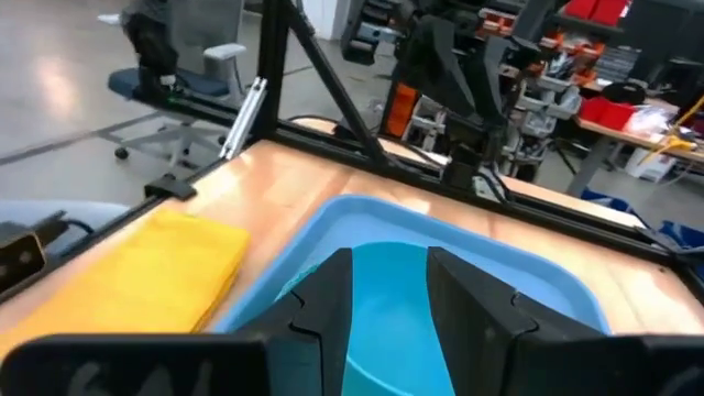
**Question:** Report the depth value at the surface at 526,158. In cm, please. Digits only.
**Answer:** 208.6

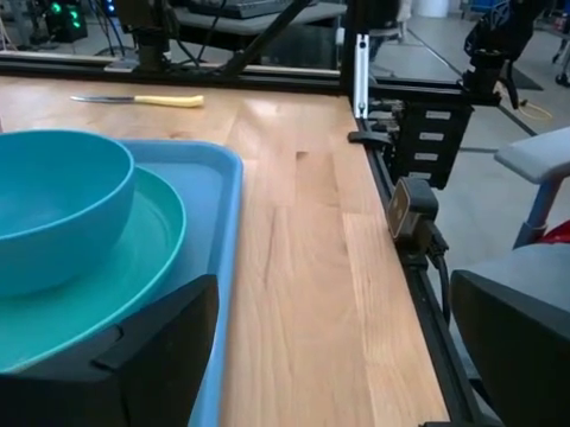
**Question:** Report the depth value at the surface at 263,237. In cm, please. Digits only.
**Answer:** 34.0

